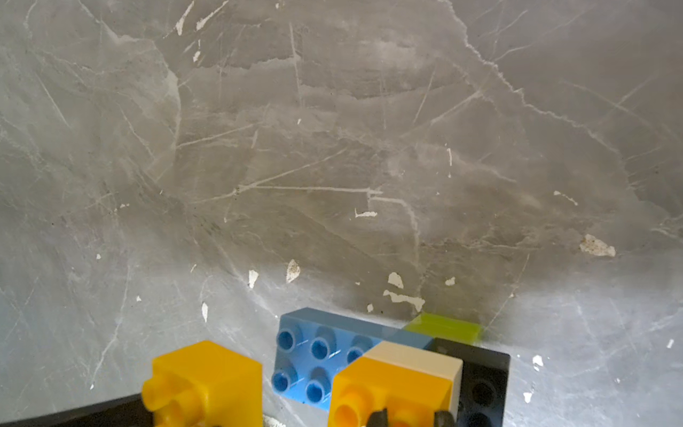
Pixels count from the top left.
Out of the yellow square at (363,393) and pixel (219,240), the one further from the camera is pixel (219,240).
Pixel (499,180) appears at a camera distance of 157 mm.
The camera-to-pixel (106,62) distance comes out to 270 mm.
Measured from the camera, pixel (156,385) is 123 mm away.
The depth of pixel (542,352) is 146 mm.
